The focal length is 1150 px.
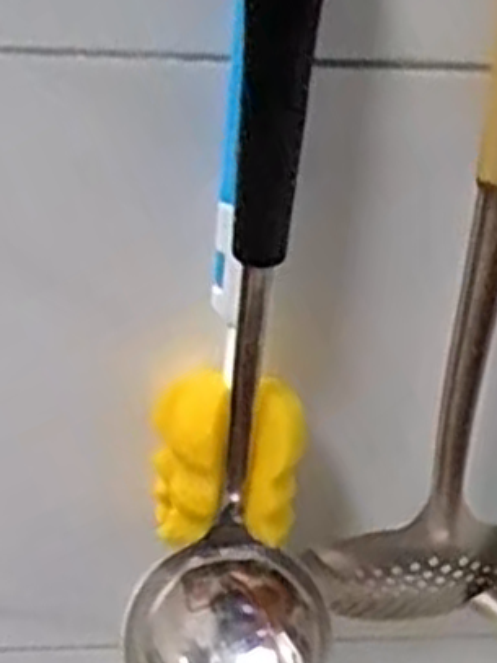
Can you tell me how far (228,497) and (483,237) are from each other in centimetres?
14.9

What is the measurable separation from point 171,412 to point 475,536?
0.135 metres

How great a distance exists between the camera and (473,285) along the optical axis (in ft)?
1.366

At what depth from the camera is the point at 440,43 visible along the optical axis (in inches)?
16.85

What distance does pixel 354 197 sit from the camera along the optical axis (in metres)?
0.435

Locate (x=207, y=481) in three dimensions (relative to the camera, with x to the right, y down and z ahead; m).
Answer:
(-0.016, 0.059, 0.445)

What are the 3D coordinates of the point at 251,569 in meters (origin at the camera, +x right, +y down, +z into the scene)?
(0.001, 0.097, 0.462)

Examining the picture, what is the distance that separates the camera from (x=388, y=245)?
1.562 ft

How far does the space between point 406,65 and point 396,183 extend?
0.175 ft

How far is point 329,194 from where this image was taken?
0.415 metres

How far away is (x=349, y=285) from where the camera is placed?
46.9 centimetres

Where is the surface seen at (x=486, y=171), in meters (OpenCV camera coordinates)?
(0.079, -0.052, 0.389)

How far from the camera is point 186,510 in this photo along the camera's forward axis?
454 mm

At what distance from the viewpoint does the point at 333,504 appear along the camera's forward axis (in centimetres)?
52.5

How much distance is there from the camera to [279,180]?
0.376 m
